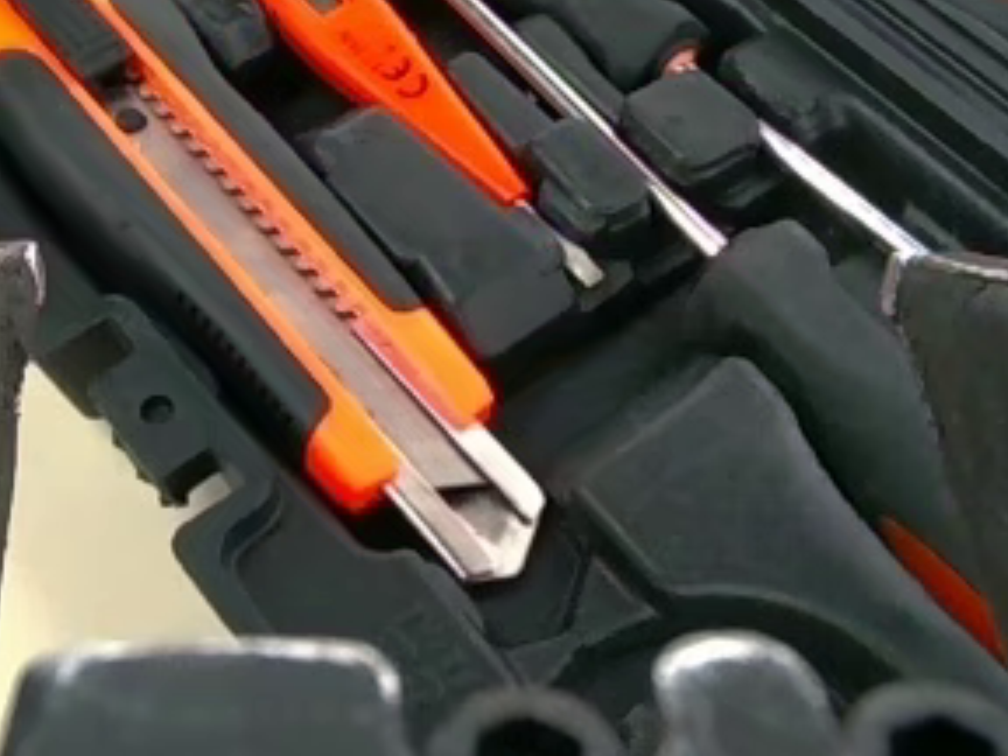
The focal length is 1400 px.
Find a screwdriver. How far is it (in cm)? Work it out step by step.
Location: (341, 26)
Endpoints: (320, 71), (390, 8)
Size in the image = sqrt((390 - 320)^2 + (71 - 8)^2) = 94 px
True size: about 1.7 cm
Distance = focal length * true size / size in the image = 1400 * 1.7 / 94 = 25.3 cm
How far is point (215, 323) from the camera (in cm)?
20.6
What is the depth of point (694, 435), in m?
0.20
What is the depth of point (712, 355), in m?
0.21
